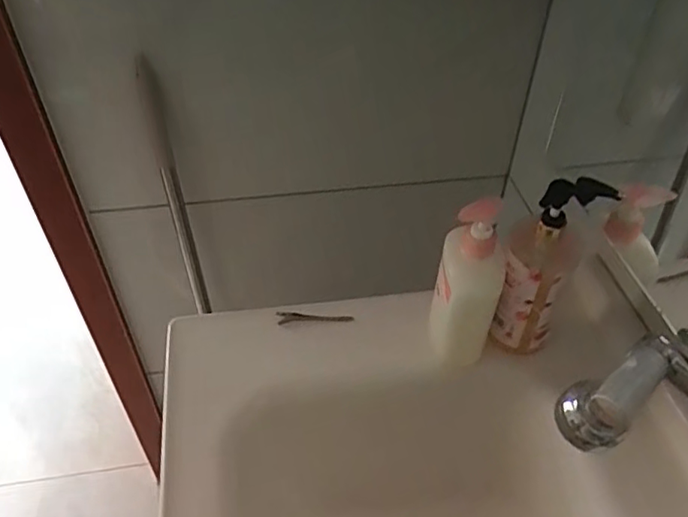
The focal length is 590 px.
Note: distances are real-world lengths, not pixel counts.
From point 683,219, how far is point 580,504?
63.7cm

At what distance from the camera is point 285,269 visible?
1.331m

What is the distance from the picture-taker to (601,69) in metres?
0.861

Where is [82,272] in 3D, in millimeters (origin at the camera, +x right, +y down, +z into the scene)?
(-408, 22, 920)

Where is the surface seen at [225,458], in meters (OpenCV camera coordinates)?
(-0.128, 0.216, 0.636)

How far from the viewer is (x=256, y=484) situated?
0.630 metres

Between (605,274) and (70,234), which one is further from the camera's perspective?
(70,234)

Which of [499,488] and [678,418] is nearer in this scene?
[678,418]

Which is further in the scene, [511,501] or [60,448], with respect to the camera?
[60,448]

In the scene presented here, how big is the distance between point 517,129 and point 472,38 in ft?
0.779

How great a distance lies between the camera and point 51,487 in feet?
4.689

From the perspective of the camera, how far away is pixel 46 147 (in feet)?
2.448

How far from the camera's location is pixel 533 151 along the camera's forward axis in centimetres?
94.8

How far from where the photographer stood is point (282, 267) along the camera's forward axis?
4.330 feet

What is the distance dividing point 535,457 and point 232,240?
2.310ft

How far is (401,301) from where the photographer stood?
680 mm

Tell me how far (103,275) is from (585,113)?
799 millimetres

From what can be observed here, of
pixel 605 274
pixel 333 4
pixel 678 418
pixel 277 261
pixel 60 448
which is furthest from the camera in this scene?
pixel 60 448

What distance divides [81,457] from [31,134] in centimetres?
102.9

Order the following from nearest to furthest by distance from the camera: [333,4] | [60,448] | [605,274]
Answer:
[333,4], [605,274], [60,448]

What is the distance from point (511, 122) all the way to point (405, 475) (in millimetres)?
544

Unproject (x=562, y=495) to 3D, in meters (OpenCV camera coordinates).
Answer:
(0.216, 0.234, 0.580)

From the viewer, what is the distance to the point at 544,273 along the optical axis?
57.0 centimetres
